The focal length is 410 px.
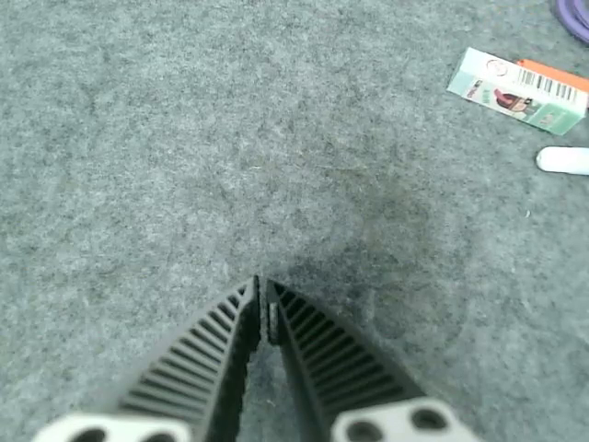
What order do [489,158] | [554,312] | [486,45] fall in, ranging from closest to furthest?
1. [554,312]
2. [489,158]
3. [486,45]

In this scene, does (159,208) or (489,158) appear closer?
(159,208)

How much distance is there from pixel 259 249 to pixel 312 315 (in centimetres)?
6.1

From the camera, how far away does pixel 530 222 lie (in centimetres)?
18.2

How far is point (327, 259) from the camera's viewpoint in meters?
0.170

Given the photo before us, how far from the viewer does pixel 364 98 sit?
200mm

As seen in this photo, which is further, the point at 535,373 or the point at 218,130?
the point at 218,130

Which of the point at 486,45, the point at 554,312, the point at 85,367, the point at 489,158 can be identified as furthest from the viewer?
the point at 486,45

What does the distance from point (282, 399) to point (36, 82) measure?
0.174m

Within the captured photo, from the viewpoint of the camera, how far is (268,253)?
169 mm

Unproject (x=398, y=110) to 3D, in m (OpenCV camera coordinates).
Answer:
(0.050, -0.053, 0.199)

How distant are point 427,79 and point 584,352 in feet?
0.453

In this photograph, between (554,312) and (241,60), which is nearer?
(554,312)

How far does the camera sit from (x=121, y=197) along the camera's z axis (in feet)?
0.565

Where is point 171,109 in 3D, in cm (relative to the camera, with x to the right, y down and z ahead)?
(-5.5, -5.1, 19.0)

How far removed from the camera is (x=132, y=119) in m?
0.186

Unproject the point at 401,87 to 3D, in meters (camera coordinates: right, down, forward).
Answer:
(0.053, -0.065, 0.204)

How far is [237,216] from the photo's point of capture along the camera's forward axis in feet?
0.571

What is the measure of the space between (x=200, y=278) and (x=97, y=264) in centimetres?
4.0

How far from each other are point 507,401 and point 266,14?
0.206m

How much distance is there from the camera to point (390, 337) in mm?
160

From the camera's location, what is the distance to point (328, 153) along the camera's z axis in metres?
0.187

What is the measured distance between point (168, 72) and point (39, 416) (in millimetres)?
150
